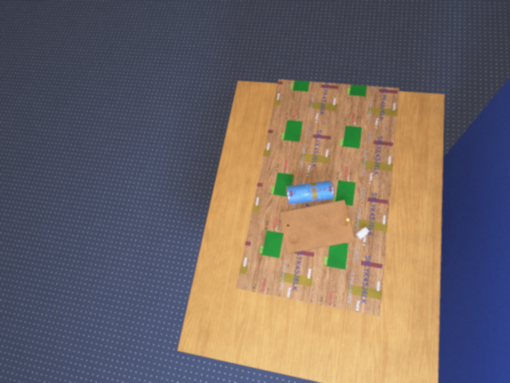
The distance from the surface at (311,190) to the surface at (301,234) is 130 millimeters.
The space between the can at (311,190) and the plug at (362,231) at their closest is 116 millimeters.
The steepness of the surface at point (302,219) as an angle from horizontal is 0 degrees.
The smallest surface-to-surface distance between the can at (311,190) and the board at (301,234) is 10 millimeters.
